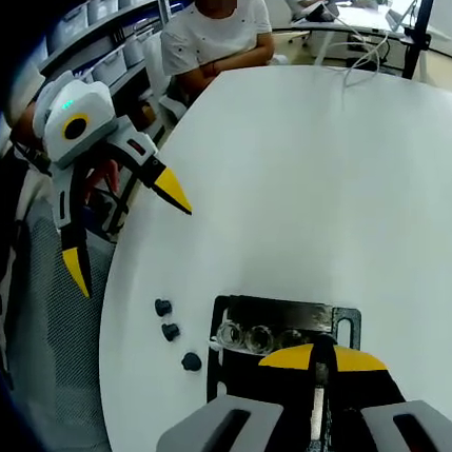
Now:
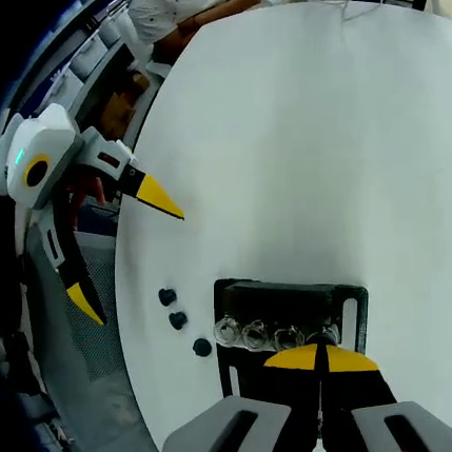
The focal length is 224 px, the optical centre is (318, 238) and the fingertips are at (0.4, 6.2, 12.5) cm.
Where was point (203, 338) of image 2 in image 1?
[194, 353]
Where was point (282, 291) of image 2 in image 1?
[285, 300]
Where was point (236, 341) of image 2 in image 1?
[237, 346]
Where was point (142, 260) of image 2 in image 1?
[140, 269]
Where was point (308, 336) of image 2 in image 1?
[313, 337]
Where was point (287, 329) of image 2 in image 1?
[291, 332]
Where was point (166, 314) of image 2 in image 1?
[159, 324]
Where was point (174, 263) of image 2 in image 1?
[173, 276]
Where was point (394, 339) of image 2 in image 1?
[386, 357]
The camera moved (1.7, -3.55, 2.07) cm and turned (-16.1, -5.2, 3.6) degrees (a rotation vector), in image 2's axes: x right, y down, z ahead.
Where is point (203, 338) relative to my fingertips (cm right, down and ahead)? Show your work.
In image 1: (194, 353)
Lens distortion: too large to triangulate
Depth by eye ~ 18.5 cm
Right of the camera ~ -11.4 cm
Down from the camera ~ 9.9 cm
From the fingertips = (right, down, depth) - fingertips = (-11.4, 9.9, 18.5) - (0.4, 6.2, 12.5) = (-11.8, 3.7, 6.0) cm
Between the fingers? no
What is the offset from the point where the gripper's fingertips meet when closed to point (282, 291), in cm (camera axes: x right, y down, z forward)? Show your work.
In image 1: (285, 300)
Lens distortion: small
With the camera's turn undone = (285, 300) rotated by (16.1, 5.2, -3.6) degrees = (308, 237)
Shift in y = 237 - 291 = -54 px
Pixels from centre = 237 - 238 = -1 px
Depth = (focal length * move down - pixels from centre * move ahead) / shift = (224 * (-3.55) - (-1) * 2.07) / (-54) = (-795.2 - (-2.07)) / (-54) = -793.13 / (-54) = 14.7 cm
Right of the camera = (x - centre x) * depth / focal length = (282 - 318) * 14.7 / 224 = -2.4 cm
Down from the camera = (y - centre y) * depth / focal length = (291 - 238) * 14.7 / 224 = 3.5 cm
From the fingertips = (right, down, depth) - fingertips = (-2.4, 3.5, 14.7) - (0.4, 6.2, 12.5) = (-2.8, -2.7, 2.2) cm
Between the fingers? no
